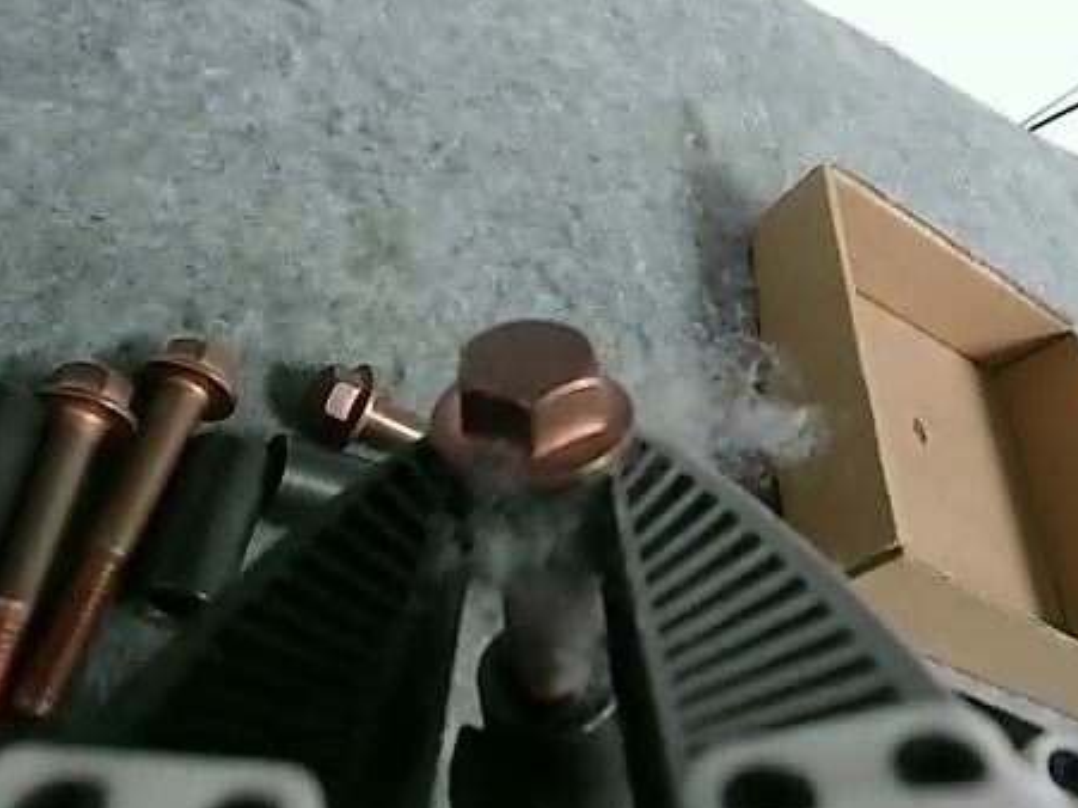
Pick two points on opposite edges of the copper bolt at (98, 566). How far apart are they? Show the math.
Actual size ≈ 7.1 cm
Edges: (25, 713), (209, 346)
Size in pixels = √((209 - 25)² + (713 - 346)²) = 411 px
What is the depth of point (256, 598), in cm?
9.7
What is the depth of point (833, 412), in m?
0.314
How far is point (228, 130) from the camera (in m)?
0.266
